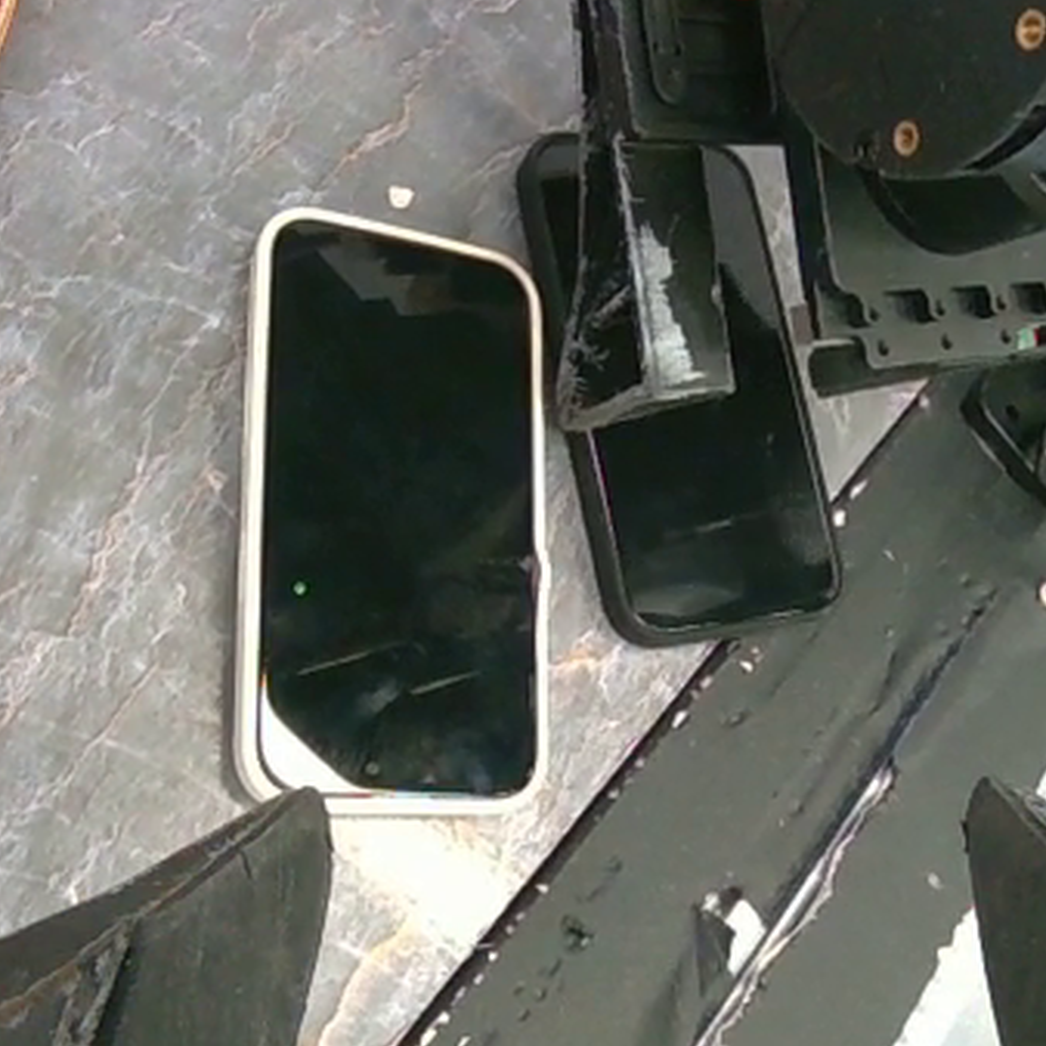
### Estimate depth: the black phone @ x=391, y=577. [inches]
Around 11.6 in.

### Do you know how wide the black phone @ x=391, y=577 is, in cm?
Around 7.5 cm.

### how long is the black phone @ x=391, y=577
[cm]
Around 15.0 cm.

